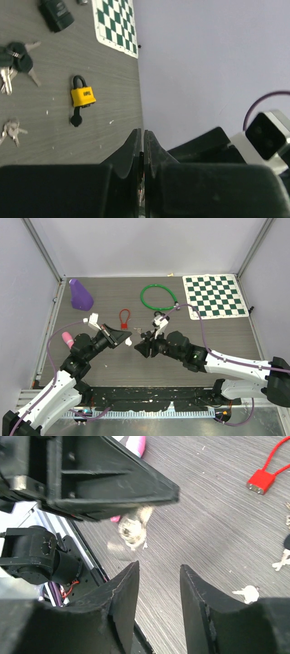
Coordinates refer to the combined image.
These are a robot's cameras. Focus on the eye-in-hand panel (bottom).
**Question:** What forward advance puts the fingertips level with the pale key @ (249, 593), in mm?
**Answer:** 46 mm

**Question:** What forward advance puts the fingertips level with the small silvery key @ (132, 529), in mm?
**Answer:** 18 mm

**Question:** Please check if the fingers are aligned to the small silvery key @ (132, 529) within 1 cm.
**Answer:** no

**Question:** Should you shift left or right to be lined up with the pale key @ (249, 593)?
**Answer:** right

